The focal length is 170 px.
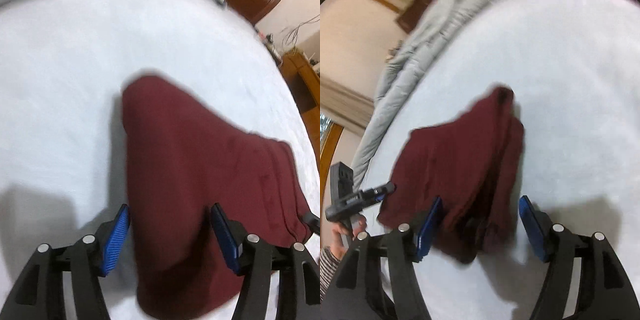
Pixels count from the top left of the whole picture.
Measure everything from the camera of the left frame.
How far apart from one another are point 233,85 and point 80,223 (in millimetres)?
391

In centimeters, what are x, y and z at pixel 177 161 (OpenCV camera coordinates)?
(1.4, 0.1, 13.3)

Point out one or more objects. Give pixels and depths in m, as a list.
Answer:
- white bed [35,100]: 0.131 m
- folded maroon pants [197,184]: 0.138 m

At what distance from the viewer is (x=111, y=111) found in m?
0.172

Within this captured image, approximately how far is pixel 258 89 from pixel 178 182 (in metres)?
0.475

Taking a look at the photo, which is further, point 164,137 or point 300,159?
point 300,159

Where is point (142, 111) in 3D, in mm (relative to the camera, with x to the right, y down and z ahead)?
(-16, -43, 140)

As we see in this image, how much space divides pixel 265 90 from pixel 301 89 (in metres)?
1.503

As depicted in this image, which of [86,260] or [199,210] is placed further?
[199,210]

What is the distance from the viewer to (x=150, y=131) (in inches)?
5.31

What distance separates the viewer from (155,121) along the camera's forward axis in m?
0.138

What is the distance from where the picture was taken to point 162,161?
12.8 cm

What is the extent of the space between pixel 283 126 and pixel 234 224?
509 mm

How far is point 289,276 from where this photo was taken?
0.150ft

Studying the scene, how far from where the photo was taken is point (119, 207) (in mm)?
144

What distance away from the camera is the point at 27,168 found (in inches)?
4.45

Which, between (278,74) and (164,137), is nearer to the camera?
(164,137)

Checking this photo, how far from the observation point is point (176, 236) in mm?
111
